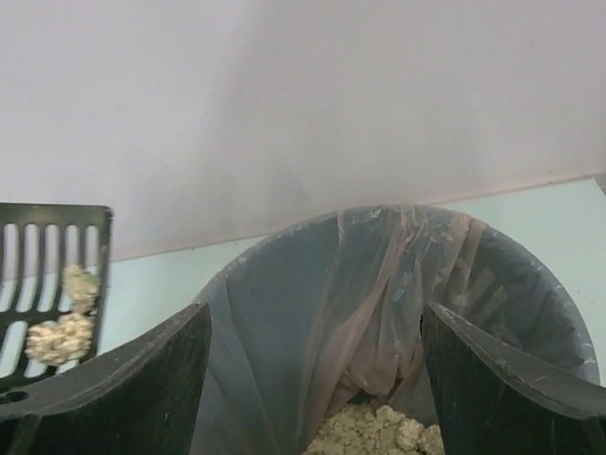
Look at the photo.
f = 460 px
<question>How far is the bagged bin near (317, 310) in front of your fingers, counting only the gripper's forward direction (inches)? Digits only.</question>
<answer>4.6</answer>
